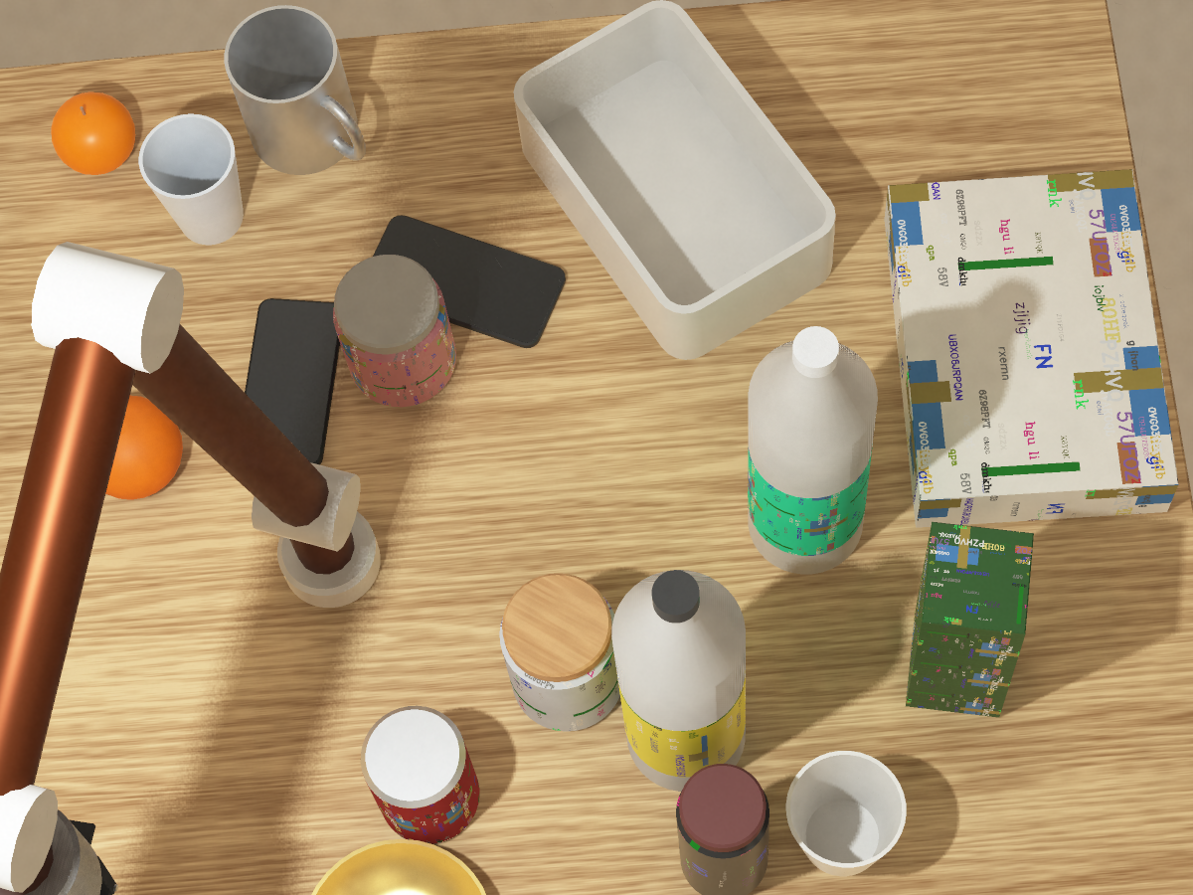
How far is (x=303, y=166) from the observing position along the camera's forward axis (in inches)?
81.83

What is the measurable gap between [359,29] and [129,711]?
118.1 centimetres

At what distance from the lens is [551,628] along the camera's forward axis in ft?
5.876

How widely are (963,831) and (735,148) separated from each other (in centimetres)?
58.9

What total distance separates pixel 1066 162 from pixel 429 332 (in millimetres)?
541

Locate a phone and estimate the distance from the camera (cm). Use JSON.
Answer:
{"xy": [295, 370], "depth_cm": 201.3}

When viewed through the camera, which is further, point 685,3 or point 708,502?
point 685,3

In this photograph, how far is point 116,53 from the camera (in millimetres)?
2891

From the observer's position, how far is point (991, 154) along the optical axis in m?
2.064

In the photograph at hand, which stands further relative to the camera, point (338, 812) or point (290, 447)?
point (338, 812)

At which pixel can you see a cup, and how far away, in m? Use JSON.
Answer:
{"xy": [845, 811], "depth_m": 1.855}

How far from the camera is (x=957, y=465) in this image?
74.73 inches

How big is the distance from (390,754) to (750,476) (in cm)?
32.5

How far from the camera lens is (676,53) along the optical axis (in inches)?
82.36

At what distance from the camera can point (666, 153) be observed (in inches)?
81.77

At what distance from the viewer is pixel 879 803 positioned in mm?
1829

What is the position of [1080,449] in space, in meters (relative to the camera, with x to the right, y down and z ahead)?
(0.360, 0.002, 1.898)

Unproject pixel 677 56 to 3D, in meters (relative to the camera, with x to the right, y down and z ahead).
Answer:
(0.067, -0.321, 2.095)

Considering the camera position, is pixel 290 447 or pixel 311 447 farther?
pixel 311 447
